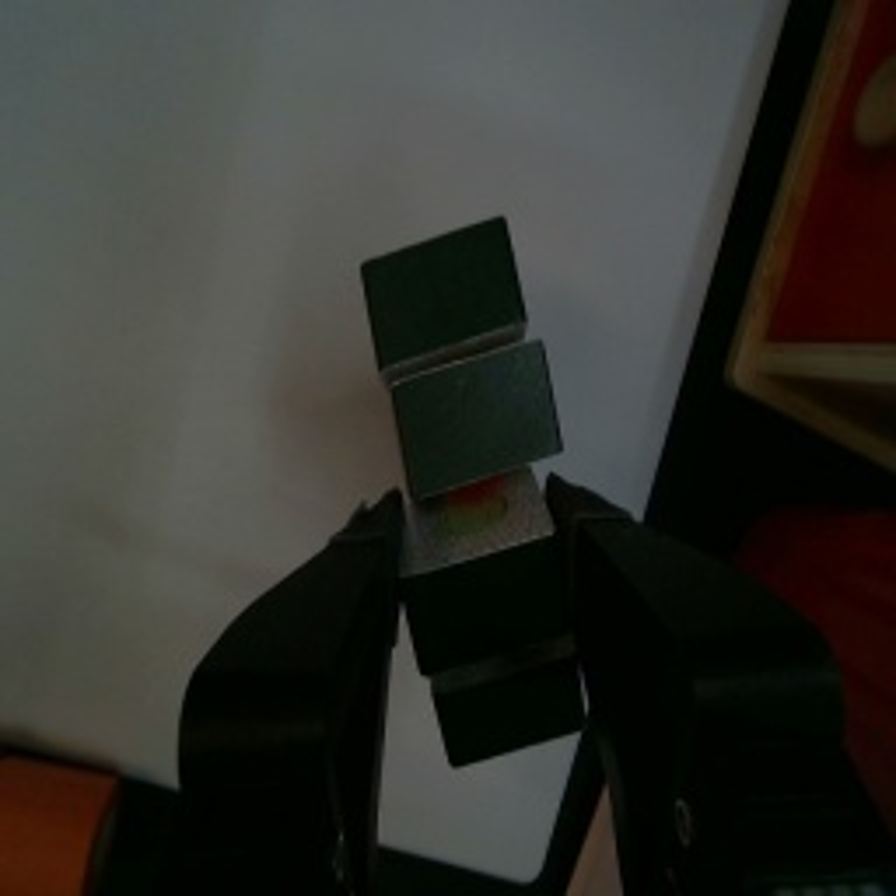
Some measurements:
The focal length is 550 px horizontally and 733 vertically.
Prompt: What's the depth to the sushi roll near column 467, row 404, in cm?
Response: Roughly 11.3cm.

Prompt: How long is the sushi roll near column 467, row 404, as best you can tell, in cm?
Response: Around 3.2cm long.

